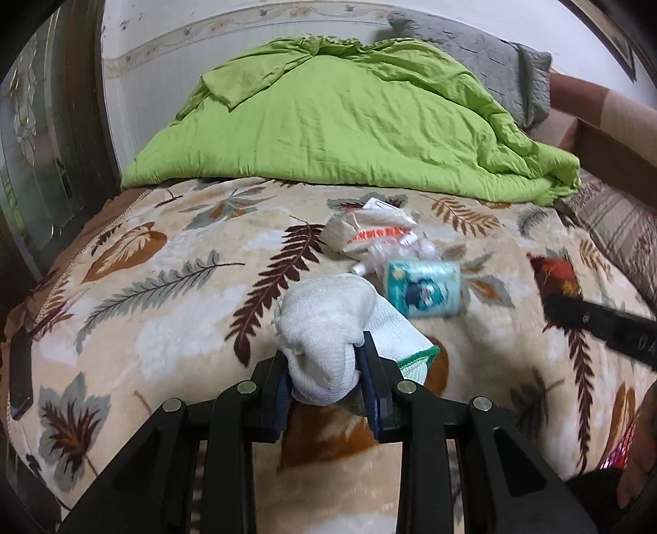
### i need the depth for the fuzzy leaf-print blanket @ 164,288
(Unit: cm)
25.7 cm

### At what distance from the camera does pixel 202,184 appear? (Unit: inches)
19.0 in

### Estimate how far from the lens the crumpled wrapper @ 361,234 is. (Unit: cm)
27.8 cm

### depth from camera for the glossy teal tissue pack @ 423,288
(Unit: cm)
22.6 cm

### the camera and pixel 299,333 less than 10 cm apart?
yes

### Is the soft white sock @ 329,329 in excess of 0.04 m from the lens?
yes

